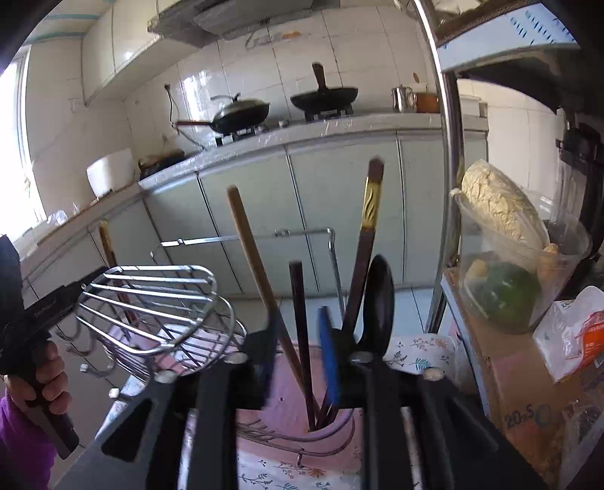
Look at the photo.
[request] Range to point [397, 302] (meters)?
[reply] Looks like 1.002 m.
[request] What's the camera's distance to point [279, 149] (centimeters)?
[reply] Around 76.6 cm.
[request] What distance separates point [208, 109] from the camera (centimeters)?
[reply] That's 118.1 cm.
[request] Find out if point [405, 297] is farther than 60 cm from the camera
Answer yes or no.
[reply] yes
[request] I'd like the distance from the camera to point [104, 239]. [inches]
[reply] 7.9 in or so.
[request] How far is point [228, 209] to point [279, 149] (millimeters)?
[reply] About 334 mm apart.
